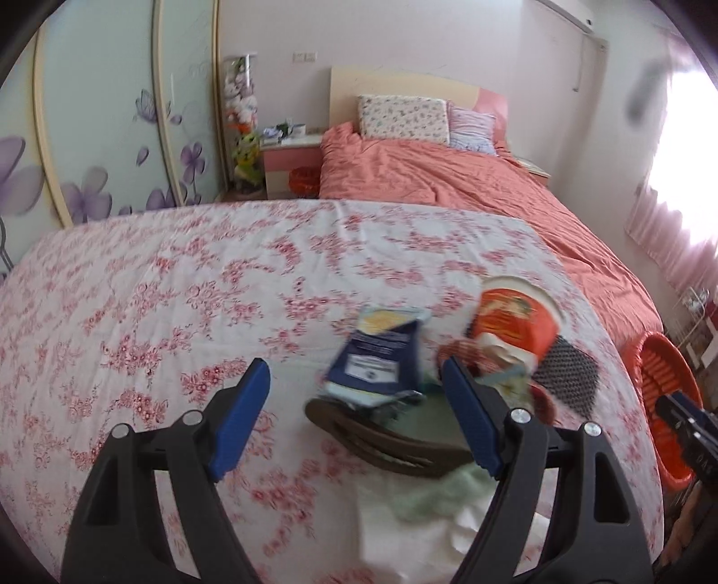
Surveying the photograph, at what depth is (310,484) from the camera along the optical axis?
13.6 cm

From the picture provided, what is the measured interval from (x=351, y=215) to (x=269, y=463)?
0.991ft

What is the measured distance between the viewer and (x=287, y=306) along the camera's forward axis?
0.784 feet

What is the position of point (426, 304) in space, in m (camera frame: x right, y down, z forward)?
(0.063, 0.011, 0.251)

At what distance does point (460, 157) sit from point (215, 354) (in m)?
1.835

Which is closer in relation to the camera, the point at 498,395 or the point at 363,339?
the point at 498,395

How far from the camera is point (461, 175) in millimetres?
1331

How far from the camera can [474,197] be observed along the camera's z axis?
1120 millimetres

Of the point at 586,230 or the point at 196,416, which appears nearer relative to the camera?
the point at 196,416

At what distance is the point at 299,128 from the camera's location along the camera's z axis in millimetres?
1701

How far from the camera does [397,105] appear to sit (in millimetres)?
1581

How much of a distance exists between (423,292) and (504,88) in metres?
2.514

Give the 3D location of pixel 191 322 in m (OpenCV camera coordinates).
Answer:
(-0.150, 0.027, 0.215)

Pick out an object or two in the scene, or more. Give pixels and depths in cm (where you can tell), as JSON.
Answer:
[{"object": "black mesh mat", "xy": [566, 373]}, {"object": "nightstand", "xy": [290, 166], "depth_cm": 169.1}, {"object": "floral tablecloth", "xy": [180, 288], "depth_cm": 24.5}, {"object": "blue packet", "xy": [377, 360], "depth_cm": 15.8}]

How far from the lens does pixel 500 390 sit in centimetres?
13.3

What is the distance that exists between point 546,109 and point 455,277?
9.235ft

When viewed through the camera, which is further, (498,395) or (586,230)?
(586,230)

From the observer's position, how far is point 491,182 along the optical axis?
1319mm
